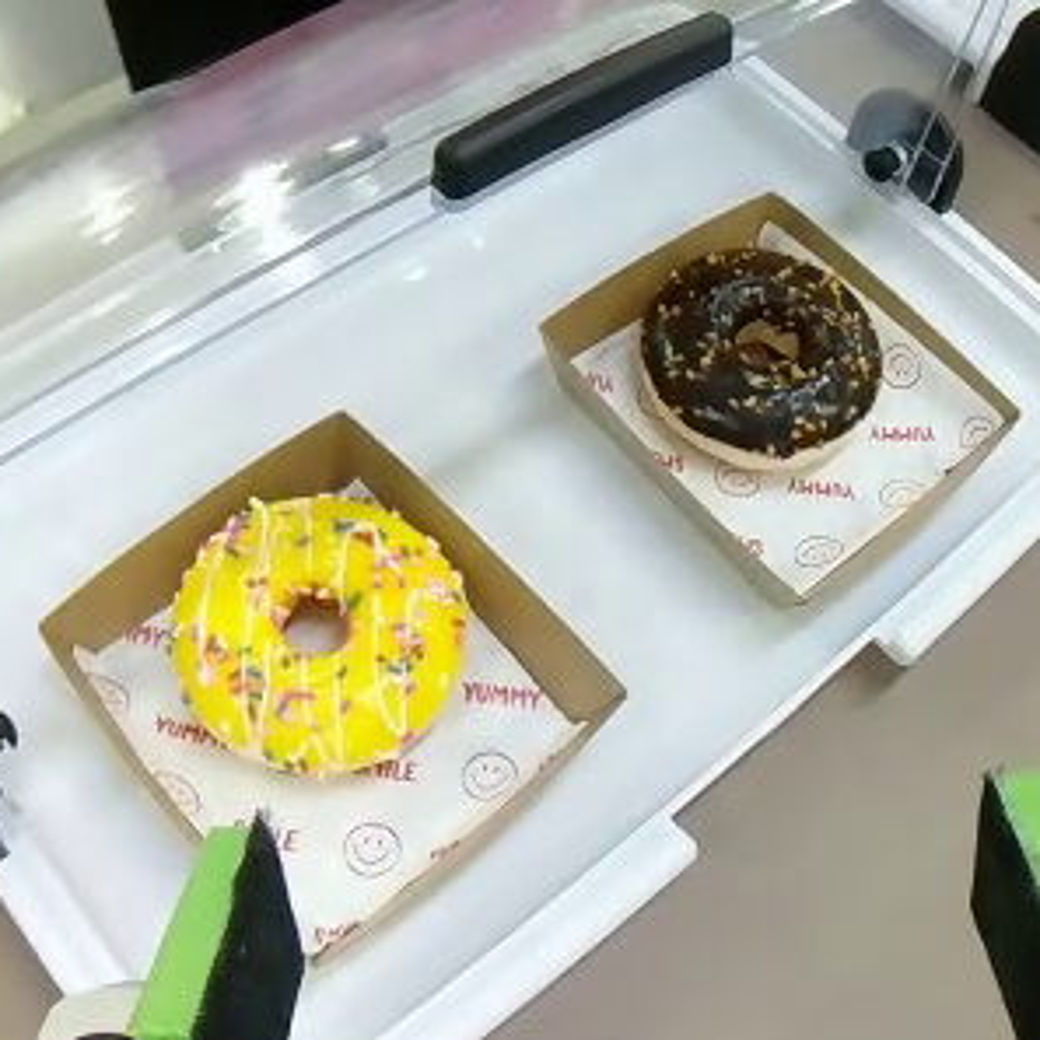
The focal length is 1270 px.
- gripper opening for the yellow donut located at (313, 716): 9 cm.
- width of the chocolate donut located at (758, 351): 9 cm.
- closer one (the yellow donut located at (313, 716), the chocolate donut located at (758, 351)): The yellow donut.
